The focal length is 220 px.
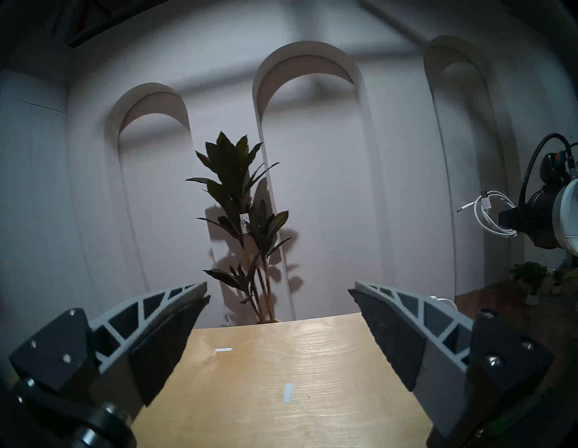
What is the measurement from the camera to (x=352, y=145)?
1.677 metres

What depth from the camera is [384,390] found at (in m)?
0.317

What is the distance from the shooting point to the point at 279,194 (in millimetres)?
1755

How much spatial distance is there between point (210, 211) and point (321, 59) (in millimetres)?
1483

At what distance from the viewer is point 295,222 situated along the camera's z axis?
1774 millimetres

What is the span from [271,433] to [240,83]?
1.804m

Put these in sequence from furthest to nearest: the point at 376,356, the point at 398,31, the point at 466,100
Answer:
1. the point at 466,100
2. the point at 398,31
3. the point at 376,356

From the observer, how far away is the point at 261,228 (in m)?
1.515

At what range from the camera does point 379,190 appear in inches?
62.79

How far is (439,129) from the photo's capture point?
63.94 inches

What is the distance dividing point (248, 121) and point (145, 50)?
44.39 inches

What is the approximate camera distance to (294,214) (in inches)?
69.51

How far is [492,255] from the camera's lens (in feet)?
5.562

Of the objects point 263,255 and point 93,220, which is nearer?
point 263,255

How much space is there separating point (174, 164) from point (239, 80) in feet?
2.739

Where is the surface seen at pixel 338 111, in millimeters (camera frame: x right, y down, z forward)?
(424, -868, 1655)

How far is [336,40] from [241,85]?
2.536 feet

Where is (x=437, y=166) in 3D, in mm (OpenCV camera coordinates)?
(1107, -402, 1473)

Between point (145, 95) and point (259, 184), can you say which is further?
point (145, 95)

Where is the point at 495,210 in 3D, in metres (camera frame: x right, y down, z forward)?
(1.875, -0.108, 1.655)

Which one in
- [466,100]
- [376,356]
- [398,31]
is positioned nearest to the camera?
[376,356]

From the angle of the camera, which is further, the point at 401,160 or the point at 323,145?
the point at 323,145

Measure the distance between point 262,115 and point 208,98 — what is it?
425 millimetres
